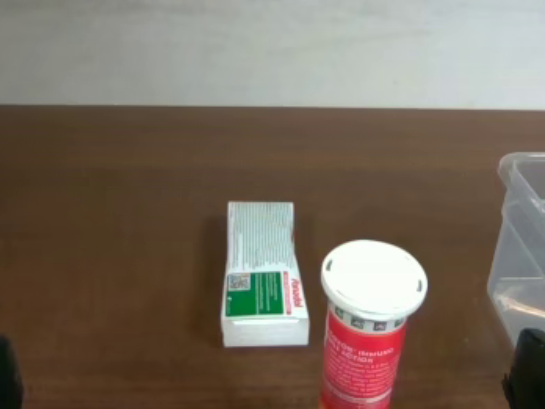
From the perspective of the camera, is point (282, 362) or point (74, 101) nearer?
point (282, 362)

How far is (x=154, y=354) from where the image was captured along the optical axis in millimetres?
307

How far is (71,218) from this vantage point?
0.421 metres

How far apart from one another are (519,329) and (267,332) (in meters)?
0.154

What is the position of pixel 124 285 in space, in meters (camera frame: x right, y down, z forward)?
(-0.103, 0.056, 0.356)

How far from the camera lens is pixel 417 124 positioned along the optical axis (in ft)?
1.910

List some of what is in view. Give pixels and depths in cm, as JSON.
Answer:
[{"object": "green-and-white box", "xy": [267, 293], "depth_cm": 30.9}, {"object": "white cap", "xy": [375, 278], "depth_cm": 16.3}]

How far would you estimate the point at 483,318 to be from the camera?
1.102 feet

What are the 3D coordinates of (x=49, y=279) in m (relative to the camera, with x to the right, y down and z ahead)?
(-0.157, 0.053, 0.359)

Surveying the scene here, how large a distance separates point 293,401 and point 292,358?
29 mm

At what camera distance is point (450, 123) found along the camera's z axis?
0.587 meters

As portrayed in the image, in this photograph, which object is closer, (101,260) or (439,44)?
(101,260)

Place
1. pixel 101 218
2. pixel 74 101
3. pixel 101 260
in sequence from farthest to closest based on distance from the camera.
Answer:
pixel 74 101 → pixel 101 218 → pixel 101 260

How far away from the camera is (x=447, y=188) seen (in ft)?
1.537

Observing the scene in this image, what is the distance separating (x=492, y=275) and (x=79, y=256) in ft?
0.965

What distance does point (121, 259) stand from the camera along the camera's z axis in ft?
1.246

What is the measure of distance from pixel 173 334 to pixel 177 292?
3.8 cm

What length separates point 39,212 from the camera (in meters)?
0.429
